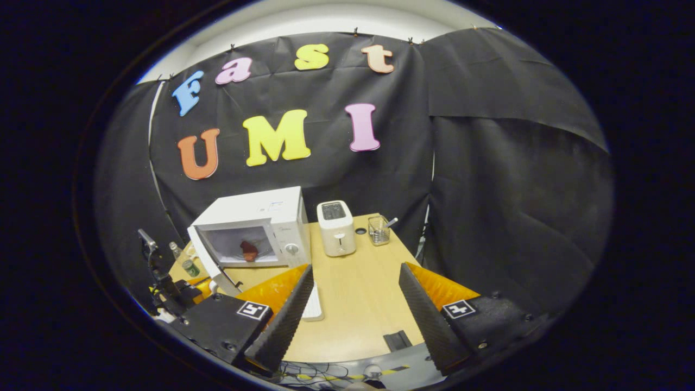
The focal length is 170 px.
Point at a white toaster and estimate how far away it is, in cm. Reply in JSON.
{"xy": [334, 213], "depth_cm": 70.1}
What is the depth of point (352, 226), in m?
0.64
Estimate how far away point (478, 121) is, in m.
0.56
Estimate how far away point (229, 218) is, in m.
0.48
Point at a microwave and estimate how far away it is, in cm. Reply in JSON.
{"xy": [250, 231], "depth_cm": 61.2}
